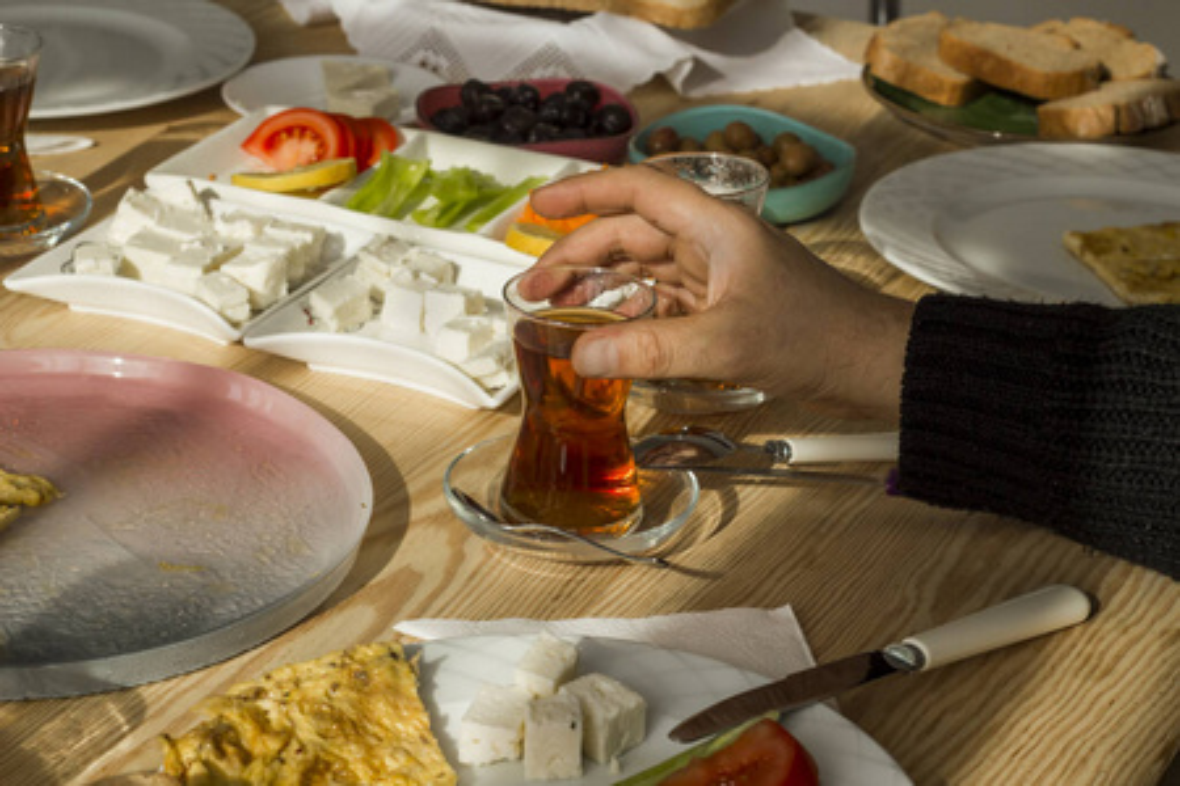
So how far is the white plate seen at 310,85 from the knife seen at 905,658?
64.7 cm

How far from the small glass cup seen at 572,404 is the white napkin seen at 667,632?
9.1 cm

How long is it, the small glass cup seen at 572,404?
9.5 cm

